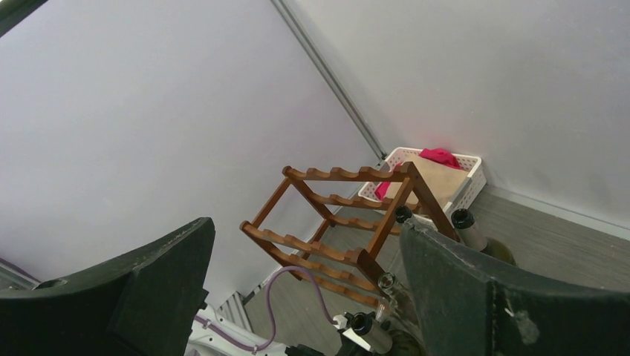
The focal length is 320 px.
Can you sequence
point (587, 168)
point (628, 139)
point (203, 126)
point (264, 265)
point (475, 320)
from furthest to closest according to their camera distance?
1. point (264, 265)
2. point (203, 126)
3. point (587, 168)
4. point (628, 139)
5. point (475, 320)

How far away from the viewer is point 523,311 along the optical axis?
0.204 feet

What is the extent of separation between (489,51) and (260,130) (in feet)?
2.18

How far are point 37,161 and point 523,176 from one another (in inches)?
45.75

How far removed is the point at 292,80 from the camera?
39.76 inches

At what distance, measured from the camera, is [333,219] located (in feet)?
3.40

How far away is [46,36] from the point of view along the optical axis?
0.74 meters

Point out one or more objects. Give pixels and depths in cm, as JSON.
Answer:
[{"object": "rack", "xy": [334, 222], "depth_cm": 104.9}]

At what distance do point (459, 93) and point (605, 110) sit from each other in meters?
0.25

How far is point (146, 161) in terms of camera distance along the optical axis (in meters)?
0.90

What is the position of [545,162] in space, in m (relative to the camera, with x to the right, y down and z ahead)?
(0.460, -0.038, 0.624)

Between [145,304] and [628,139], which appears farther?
[628,139]

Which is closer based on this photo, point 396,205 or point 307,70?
point 396,205

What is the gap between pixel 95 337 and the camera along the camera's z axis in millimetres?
67

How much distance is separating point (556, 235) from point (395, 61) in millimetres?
500

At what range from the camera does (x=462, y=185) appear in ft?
2.47

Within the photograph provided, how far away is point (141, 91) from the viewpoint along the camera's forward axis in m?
0.85

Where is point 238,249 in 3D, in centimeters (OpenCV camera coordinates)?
(-24.6, 23.1, 109.6)
